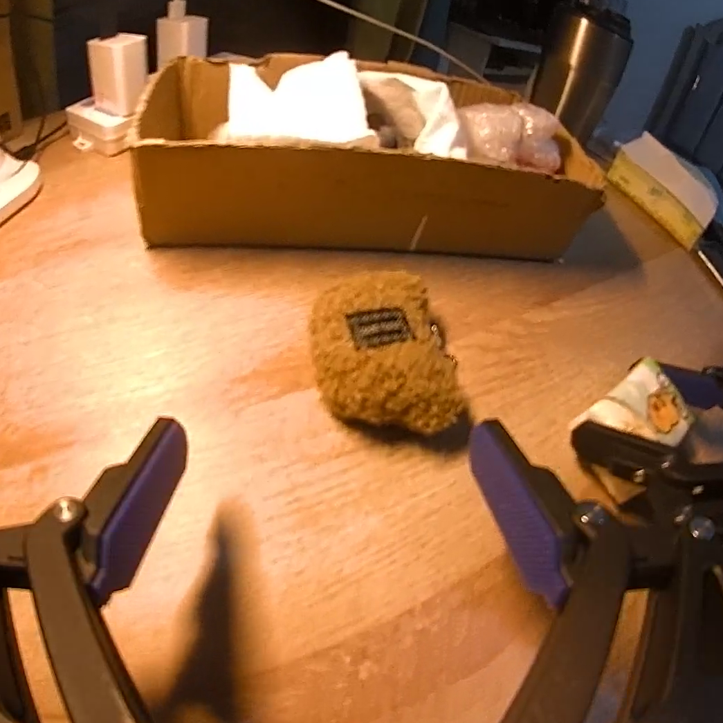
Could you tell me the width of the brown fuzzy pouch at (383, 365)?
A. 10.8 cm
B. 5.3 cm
B
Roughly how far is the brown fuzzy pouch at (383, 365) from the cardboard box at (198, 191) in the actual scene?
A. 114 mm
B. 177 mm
A
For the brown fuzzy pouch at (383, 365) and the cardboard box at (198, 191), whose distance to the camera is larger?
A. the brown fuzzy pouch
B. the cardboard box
B
